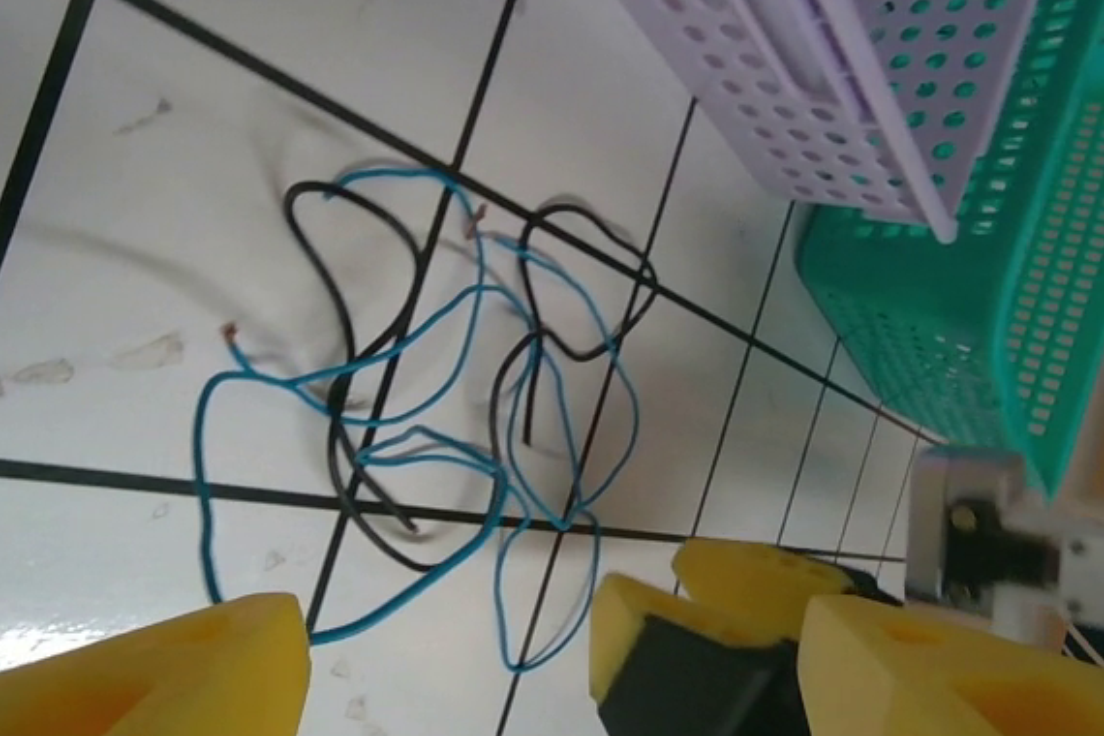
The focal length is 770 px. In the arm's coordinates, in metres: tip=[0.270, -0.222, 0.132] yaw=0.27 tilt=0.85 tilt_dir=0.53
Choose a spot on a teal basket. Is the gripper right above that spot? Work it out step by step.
Teal basket: pixel (975, 336)
Where the gripper would land: (153, 404)
Error right in the picture ≈ 0.266 m
Error up in the picture ≈ -0.016 m (measured in the arm's xy plane; from this camera angle, the point appears above the landing spot)
Picture right, in the arm's axes = (cos(yaw), sin(yaw)) = (cos(0.27), sin(0.27)) = (0.964, 0.267)
Picture up, in the arm's axes = (-sin(yaw), cos(yaw)) = (-0.267, 0.964)
Move = error right · picture right + error up · picture up = 0.266 · (0.964, 0.267) + (-0.016) · (-0.267, 0.964) = (0.261, 0.056) m
Target = tip + move = (0.270, -0.222) + (0.261, 0.056) = (0.531, -0.166) m
Distance to move = √(0.261² + 0.056²) = 0.267 m
Lined up (within 0.02 m)? 0.267 ≥ 0.02, so no
